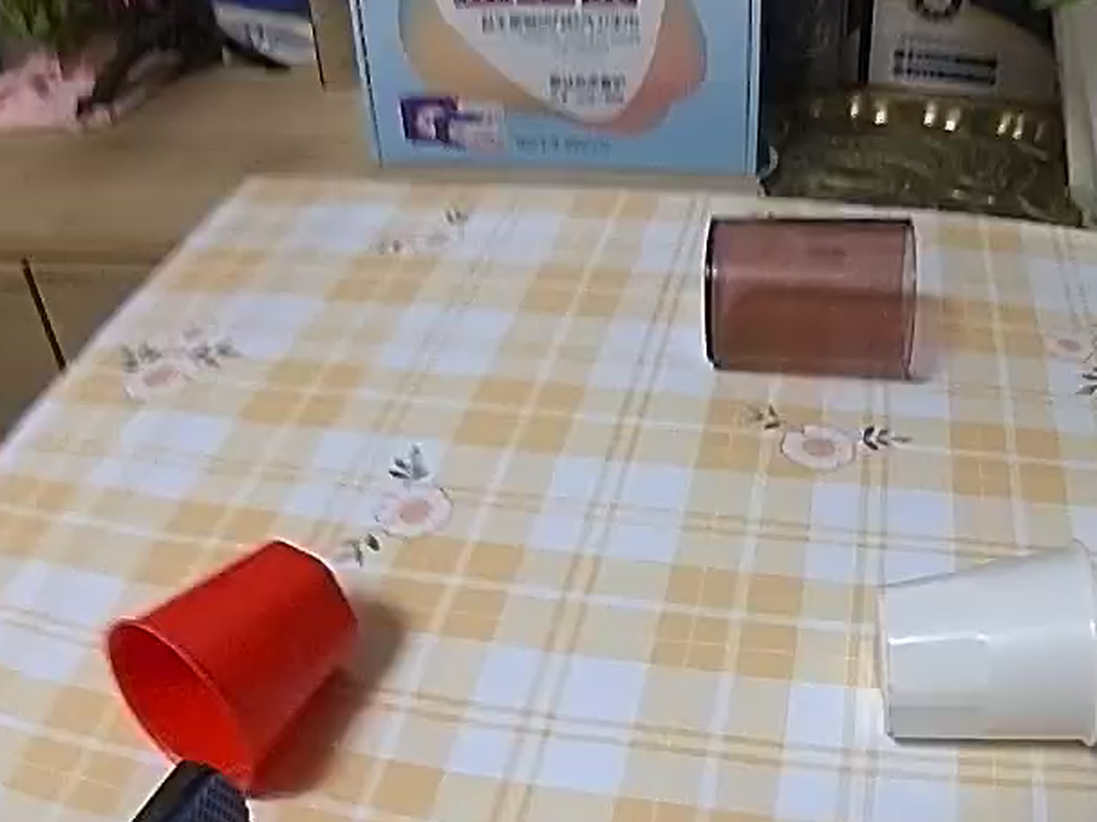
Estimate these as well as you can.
Q: Which is nearer the left edge of the frame, the white cup located at [994, 649] or the red cup located at [243, 649]?
A: the red cup
Q: Which of the brown translucent cup located at [805, 298] or the white cup located at [994, 649] has the larger y coordinate if y increases downward in the image?
A: the white cup
Q: If the robot visits the red cup located at [243, 649] first and then the brown translucent cup located at [805, 298], which way does it travel between them, left or right?
A: right
Q: Under the rule 'ignore the brown translucent cup located at [805, 298] unless it is the farther of it and the red cup located at [243, 649] from the lens', is the brown translucent cup located at [805, 298] ignored?
A: no
Q: Should the photographer's focus distance for the brown translucent cup located at [805, 298] be set farther or nearer compared with that for the white cup located at [994, 649]?
A: farther
Q: From the viewpoint of someone facing the lens, which side is the white cup located at [994, 649] on when compared to the brown translucent cup located at [805, 298], right or left?
A: left
